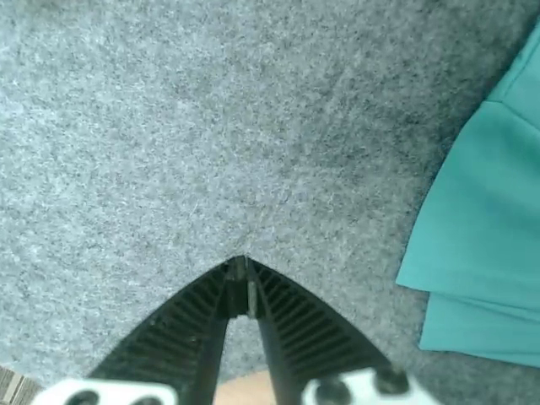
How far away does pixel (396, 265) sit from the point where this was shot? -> 8.2 inches.
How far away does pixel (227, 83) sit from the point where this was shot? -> 7.2 inches.
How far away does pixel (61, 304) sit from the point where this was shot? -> 8.7 inches.
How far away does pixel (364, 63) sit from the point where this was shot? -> 7.1 inches.
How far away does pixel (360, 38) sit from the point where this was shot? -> 7.0 inches.
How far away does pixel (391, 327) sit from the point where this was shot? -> 8.5 inches.
